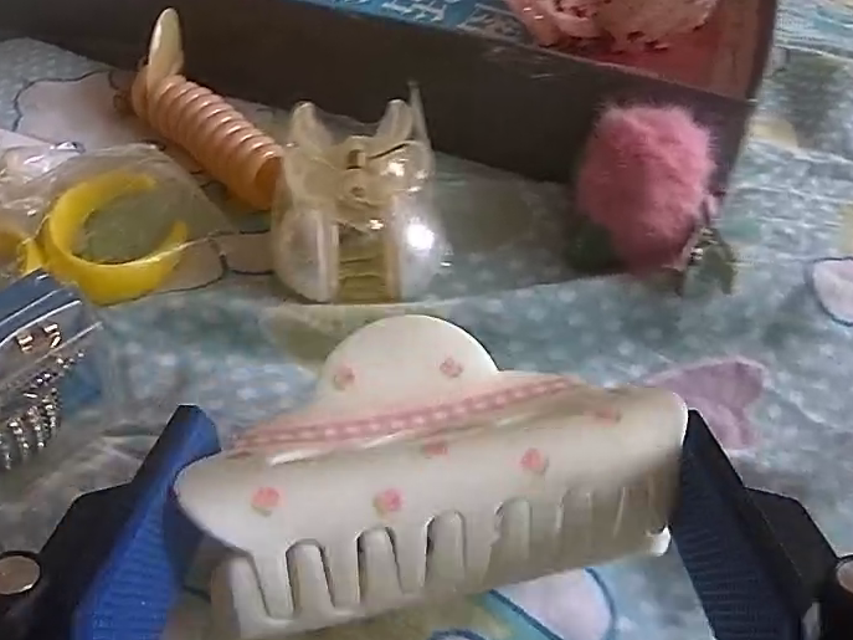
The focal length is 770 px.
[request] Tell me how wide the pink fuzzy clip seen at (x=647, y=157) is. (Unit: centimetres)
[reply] 3.1
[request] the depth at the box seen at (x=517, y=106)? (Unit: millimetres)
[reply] 198
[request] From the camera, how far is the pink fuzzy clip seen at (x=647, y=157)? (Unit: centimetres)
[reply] 16.2
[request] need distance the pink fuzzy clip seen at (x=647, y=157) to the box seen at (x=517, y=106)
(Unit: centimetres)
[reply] 4.6
